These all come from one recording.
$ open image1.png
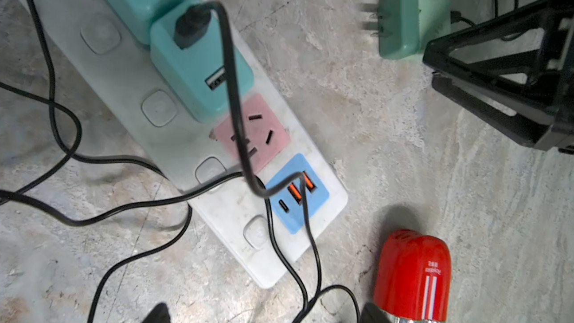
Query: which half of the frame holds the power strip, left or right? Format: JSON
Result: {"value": "left"}
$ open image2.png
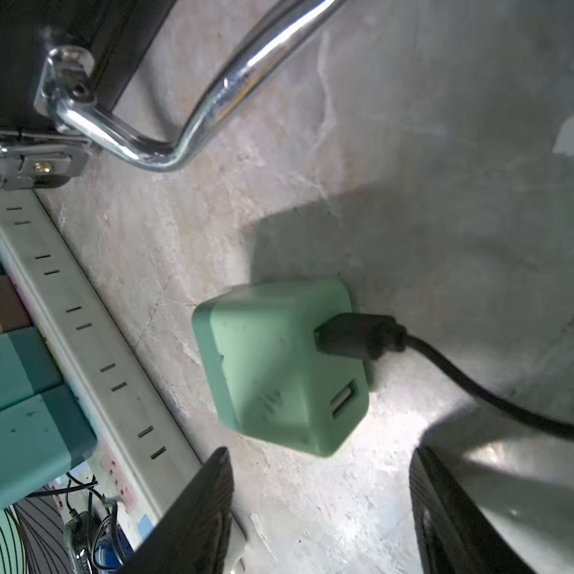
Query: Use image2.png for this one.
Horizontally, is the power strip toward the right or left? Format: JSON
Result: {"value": "left"}
